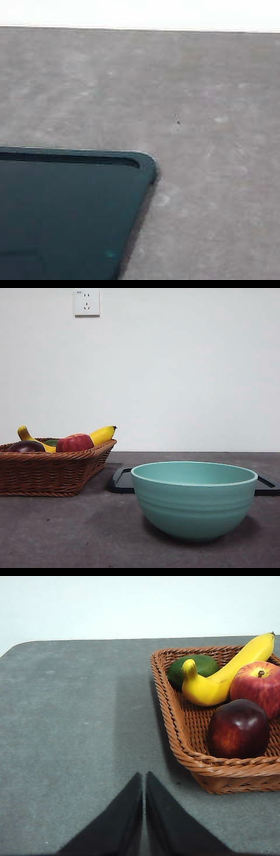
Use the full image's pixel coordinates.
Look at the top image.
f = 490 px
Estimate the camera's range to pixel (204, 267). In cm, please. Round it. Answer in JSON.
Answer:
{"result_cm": 29}
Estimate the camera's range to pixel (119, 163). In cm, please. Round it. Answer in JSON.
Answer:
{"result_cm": 40}
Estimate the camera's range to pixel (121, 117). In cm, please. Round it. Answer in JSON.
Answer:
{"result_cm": 48}
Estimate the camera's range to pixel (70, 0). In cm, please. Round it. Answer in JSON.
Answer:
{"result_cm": 72}
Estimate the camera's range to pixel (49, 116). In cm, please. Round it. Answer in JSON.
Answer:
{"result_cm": 49}
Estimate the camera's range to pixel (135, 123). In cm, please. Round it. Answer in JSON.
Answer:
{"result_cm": 47}
